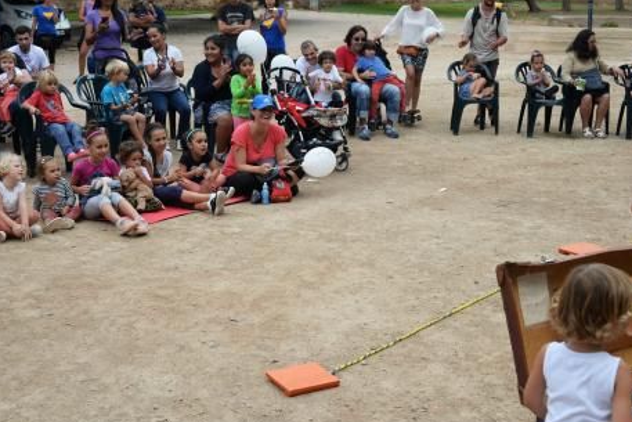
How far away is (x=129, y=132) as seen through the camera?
9568 millimetres

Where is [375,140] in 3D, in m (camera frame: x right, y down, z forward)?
(0.68, -0.81, 11.03)

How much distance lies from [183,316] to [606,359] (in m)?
3.22

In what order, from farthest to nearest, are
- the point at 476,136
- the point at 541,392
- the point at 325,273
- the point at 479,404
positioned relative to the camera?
1. the point at 476,136
2. the point at 325,273
3. the point at 479,404
4. the point at 541,392

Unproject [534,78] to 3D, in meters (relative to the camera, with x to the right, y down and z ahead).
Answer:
(2.57, -1.56, 11.31)

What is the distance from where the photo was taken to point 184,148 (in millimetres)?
8644

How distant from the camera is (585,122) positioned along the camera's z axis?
11.4 m

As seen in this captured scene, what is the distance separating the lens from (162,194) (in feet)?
26.2

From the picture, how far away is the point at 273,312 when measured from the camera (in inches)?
218

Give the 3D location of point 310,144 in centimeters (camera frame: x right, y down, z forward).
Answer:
(-5, -63, 917)

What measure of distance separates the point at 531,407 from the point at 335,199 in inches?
215

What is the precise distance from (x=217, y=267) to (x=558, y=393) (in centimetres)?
393

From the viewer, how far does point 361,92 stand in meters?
11.0

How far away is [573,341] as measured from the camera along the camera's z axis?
2.73 metres

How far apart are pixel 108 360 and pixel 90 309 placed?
2.64ft

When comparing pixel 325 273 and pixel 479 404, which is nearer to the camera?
pixel 479 404

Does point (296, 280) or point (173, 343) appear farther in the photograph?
point (296, 280)

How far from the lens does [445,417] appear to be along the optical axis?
4.26m

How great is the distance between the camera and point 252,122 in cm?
832

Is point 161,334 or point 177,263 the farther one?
point 177,263

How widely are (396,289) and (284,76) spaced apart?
179 inches

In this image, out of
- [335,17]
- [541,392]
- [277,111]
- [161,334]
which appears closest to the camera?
[541,392]

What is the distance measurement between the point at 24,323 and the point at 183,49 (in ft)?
53.6
